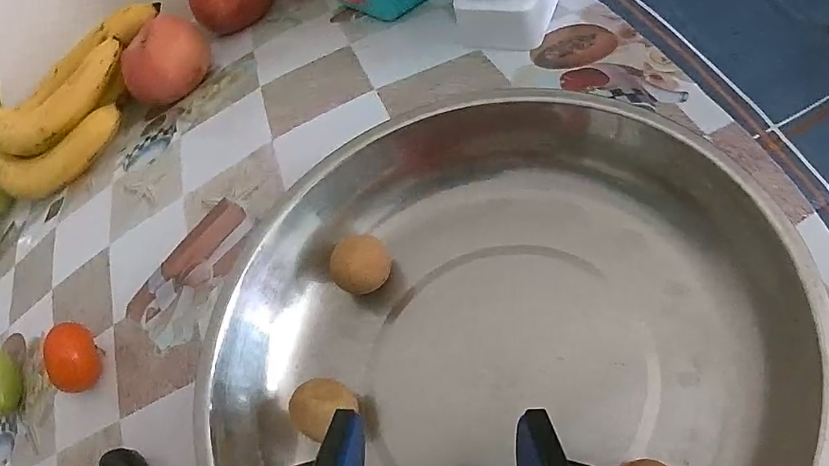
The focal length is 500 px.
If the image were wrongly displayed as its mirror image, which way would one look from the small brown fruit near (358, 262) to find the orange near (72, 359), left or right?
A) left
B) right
B
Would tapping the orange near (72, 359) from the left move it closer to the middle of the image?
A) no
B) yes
B
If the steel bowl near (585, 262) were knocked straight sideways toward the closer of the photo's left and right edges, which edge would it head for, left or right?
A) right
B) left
A
